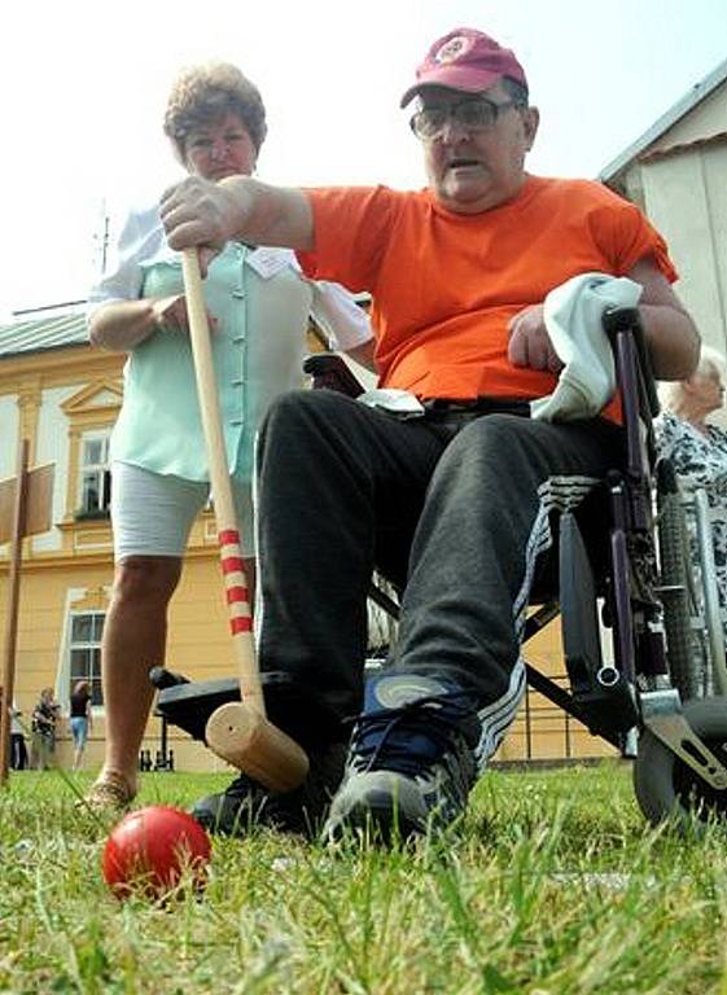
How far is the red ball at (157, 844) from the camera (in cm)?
126.8
